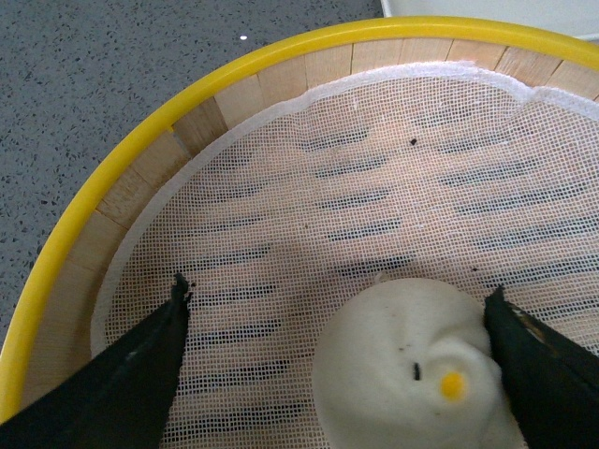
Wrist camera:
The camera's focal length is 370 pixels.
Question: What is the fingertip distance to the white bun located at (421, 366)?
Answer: approximately 0.028 metres

